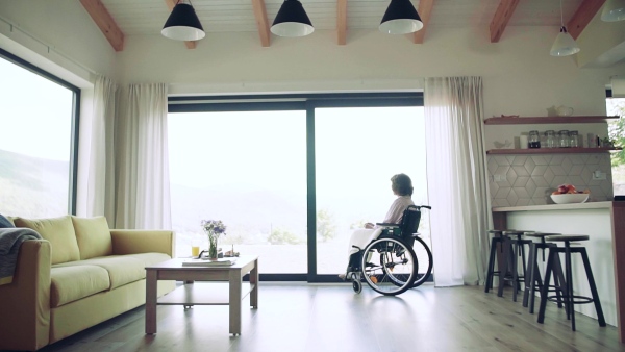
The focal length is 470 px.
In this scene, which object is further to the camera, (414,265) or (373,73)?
(373,73)

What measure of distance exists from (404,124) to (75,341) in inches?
162

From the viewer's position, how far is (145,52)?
565 centimetres

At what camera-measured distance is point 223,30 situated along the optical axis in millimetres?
5582

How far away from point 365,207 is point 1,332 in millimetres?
3823

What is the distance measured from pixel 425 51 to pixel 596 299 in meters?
3.30

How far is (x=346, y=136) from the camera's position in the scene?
569 centimetres

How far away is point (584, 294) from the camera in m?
3.51

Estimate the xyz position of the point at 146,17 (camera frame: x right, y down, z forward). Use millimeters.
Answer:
(-1900, -1816, 5406)

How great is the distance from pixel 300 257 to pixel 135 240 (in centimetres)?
192

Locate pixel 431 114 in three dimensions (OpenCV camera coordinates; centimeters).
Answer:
(135, -70, 534)

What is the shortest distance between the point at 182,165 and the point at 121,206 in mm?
882

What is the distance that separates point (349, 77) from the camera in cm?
548

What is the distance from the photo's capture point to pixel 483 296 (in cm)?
442

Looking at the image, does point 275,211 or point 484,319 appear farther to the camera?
point 275,211

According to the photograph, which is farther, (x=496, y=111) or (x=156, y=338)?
(x=496, y=111)

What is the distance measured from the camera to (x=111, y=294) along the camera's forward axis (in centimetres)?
341

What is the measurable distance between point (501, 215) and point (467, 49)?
1.94 m

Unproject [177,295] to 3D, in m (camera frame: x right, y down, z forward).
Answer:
(-0.99, 0.88, 3.47)

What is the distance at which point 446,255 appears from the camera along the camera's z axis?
16.9ft

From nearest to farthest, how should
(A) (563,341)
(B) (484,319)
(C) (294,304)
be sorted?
(A) (563,341) < (B) (484,319) < (C) (294,304)

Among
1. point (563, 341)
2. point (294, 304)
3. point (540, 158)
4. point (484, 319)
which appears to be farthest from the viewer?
point (540, 158)

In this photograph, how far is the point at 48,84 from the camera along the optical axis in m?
4.80
